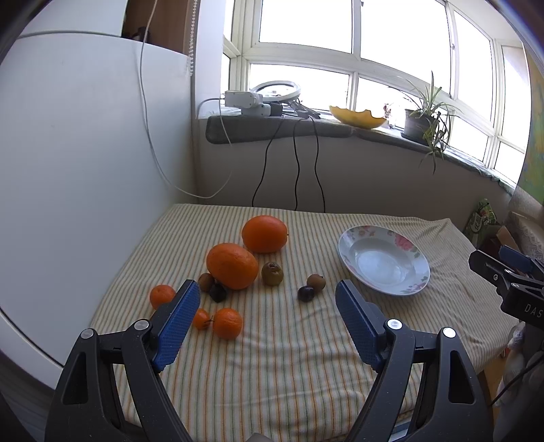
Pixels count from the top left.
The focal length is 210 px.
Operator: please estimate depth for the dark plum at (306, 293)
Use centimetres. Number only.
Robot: 26.9
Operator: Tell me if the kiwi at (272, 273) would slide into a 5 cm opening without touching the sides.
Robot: yes
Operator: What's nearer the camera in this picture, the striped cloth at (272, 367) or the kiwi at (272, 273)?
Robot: striped cloth
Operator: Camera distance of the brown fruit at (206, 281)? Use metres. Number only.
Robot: 0.278
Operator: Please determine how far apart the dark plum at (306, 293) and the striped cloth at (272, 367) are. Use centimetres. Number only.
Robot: 11.1
